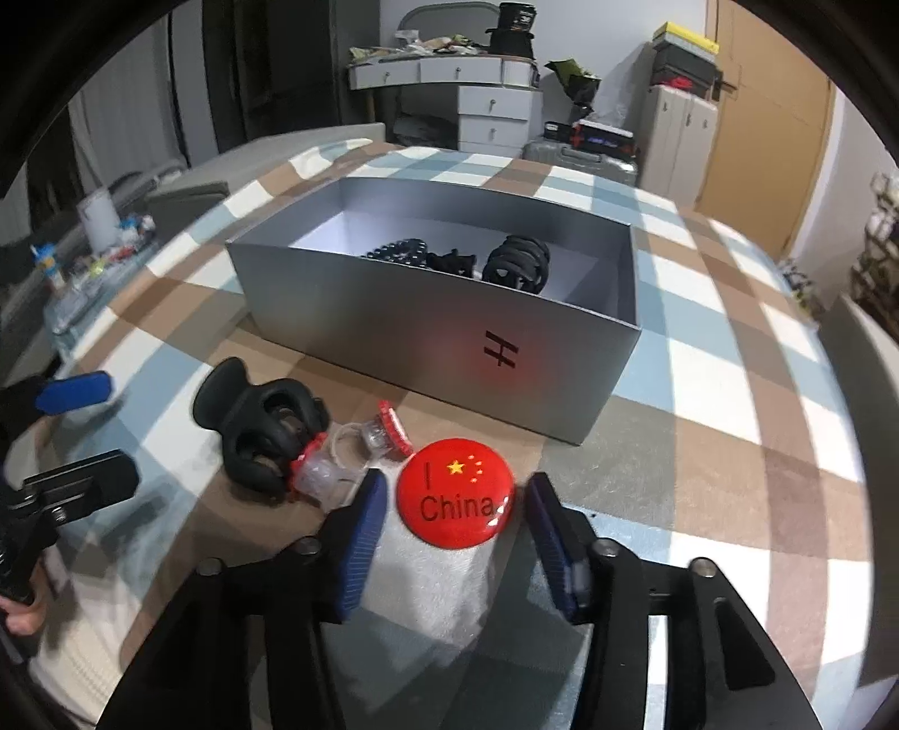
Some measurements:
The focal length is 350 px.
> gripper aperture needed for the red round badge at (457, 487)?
4.2 cm
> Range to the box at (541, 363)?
11.4 cm
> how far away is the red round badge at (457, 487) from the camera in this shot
11.9 cm
